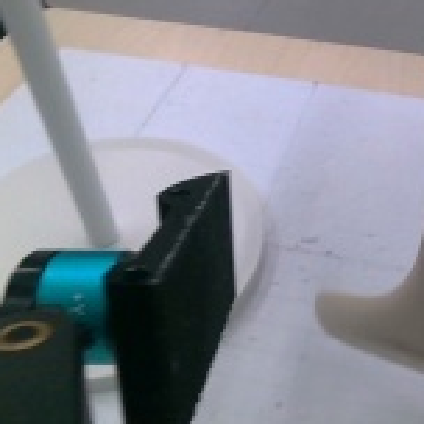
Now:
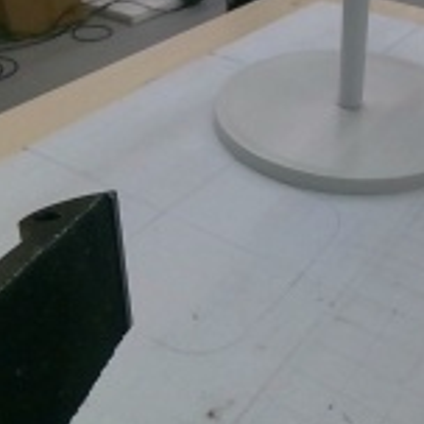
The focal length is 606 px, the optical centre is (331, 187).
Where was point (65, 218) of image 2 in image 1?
on the gripper
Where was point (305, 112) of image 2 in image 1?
hidden
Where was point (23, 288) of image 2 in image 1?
on the gripper
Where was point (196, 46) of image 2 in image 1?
out of view
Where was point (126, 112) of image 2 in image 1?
out of view
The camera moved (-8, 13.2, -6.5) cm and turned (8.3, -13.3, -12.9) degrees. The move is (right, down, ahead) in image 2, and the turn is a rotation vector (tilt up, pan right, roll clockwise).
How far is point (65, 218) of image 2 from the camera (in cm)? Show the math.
Match in image 1: it moves with the camera, so can't triangulate
Depth by eye ~ 7.8 cm
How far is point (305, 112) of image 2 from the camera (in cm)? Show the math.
Match in image 1: hidden, so can't triangulate
Depth by eye ~ 45.7 cm
